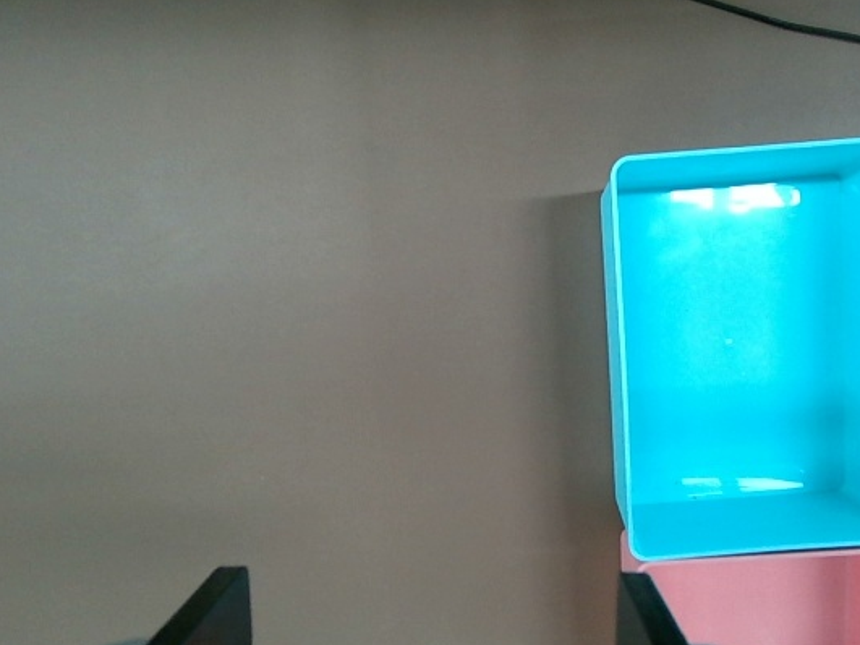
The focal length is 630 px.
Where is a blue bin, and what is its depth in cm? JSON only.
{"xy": [770, 266], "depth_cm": 58.0}
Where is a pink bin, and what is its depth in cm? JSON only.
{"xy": [820, 618], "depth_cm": 61.2}
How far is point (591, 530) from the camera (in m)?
0.608
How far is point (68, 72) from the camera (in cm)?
56.9
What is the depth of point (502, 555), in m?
0.612
